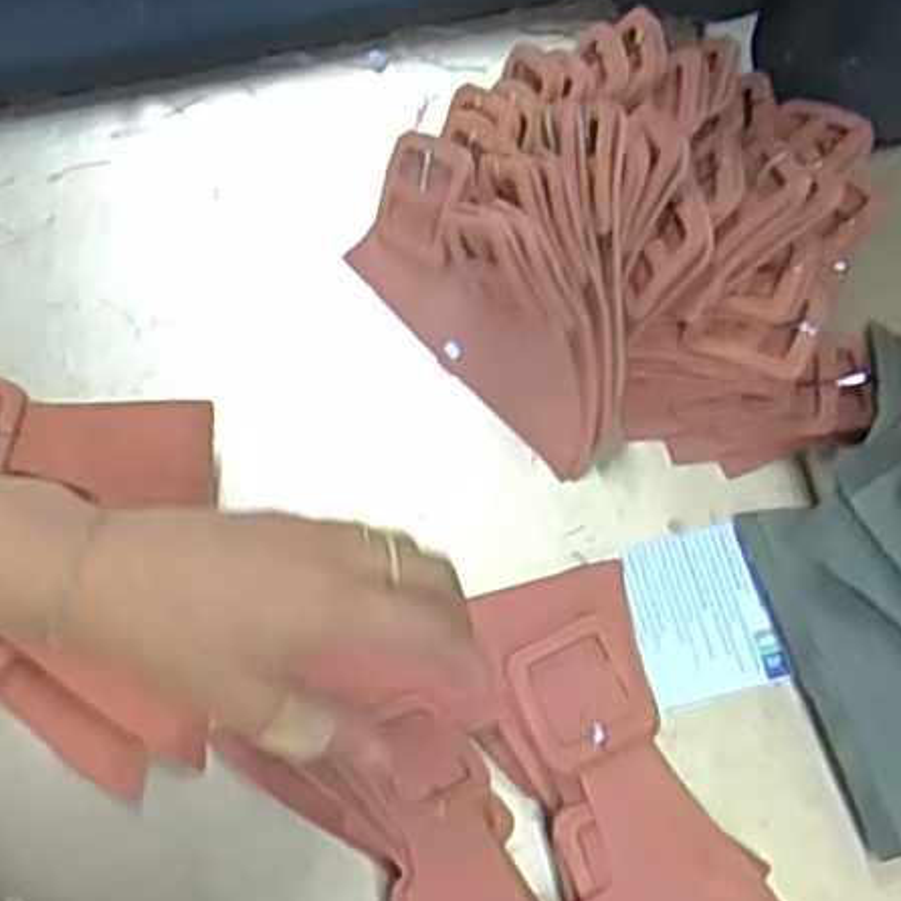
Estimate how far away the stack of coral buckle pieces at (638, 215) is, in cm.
56.2
